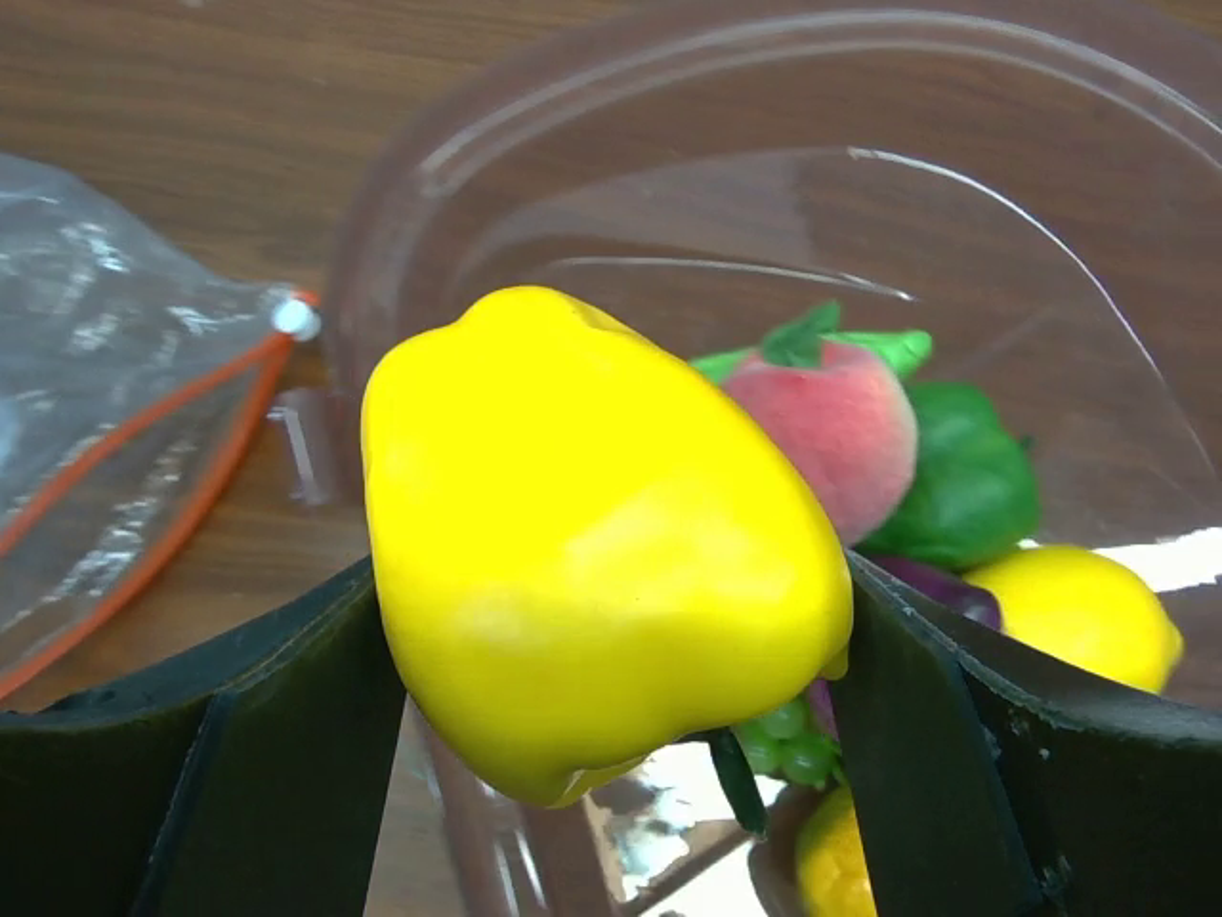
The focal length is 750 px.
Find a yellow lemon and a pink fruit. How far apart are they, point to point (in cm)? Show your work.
Yellow lemon: at (1072, 602), depth ~ 25.8 cm
Pink fruit: at (842, 421), depth ~ 22.6 cm
Gap in the image plane ~ 10.8 cm
Depth gap = 25.8 - 22.6 = 3.2 cm
Distance = sqrt(gap in the image plane**2 + depth gap**2) = sqrt(10.8**2 + 3.2**2) = 11.3 cm
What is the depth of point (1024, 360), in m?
0.350
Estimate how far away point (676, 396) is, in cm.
11.9
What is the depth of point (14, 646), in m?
0.313
